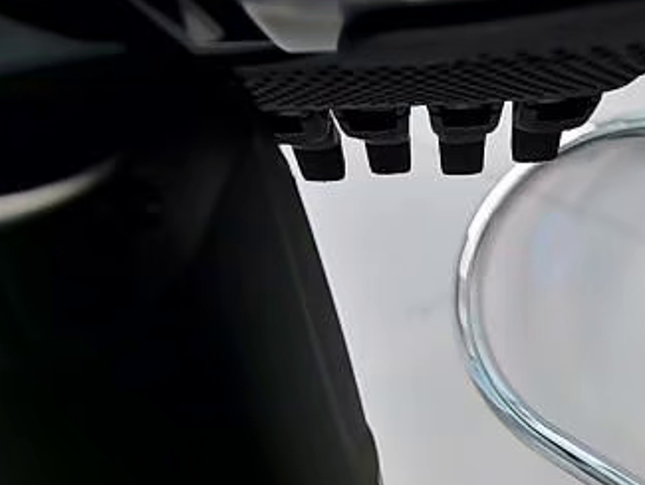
depth of the spot at x=610, y=20 (m):
0.048
depth of the spot at x=544, y=255 (m):
0.387
depth of the spot at x=251, y=374 (m):
0.053
depth of the spot at x=429, y=70 (m):
0.056
depth of the spot at x=530, y=295 (m):
0.395
depth of the spot at x=195, y=199 (m):
0.049
